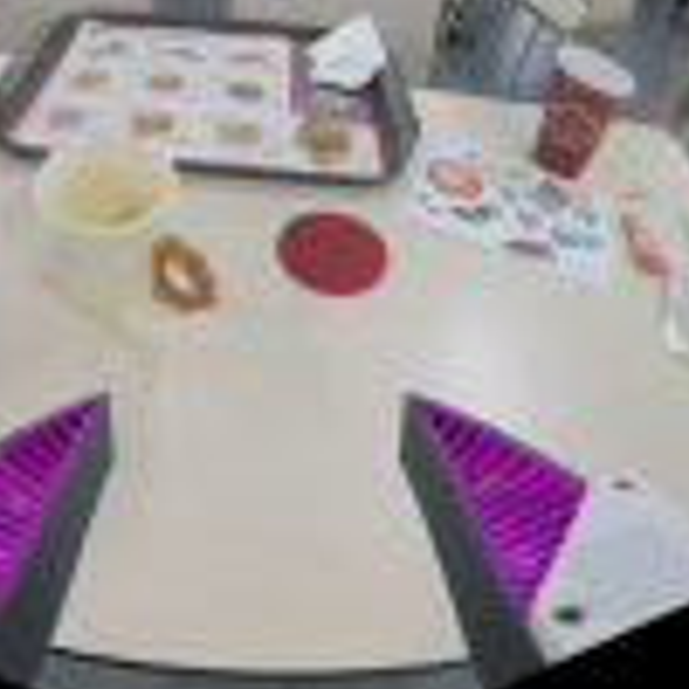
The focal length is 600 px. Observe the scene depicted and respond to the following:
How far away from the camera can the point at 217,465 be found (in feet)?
1.186

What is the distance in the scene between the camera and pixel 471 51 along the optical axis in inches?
100.63

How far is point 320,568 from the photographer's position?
337mm

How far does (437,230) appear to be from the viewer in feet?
1.710

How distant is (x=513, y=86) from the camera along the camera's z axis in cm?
240.0

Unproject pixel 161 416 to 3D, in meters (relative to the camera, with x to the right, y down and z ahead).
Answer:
(-0.113, 0.050, 0.371)

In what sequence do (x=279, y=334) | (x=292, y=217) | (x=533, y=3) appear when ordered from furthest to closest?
(x=533, y=3) → (x=292, y=217) → (x=279, y=334)

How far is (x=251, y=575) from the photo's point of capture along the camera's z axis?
12.85 inches

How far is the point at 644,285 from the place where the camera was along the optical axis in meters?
0.533

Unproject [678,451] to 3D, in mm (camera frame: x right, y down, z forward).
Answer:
(269, 104, 427)

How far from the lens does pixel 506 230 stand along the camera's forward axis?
540mm

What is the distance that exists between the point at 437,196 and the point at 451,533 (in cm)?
47.4

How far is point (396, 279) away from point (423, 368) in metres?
0.085

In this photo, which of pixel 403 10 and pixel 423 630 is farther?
pixel 403 10

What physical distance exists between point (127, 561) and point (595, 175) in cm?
59.8

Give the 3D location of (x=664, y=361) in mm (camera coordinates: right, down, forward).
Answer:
(284, 33, 481)

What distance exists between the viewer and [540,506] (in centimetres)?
10.7

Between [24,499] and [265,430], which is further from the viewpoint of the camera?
[265,430]

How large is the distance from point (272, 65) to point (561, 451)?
0.505m

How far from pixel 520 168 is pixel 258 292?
0.328 metres

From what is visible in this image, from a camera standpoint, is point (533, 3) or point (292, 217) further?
point (533, 3)

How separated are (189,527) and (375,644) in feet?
0.420

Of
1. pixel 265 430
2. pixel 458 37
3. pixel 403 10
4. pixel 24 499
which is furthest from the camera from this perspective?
pixel 458 37
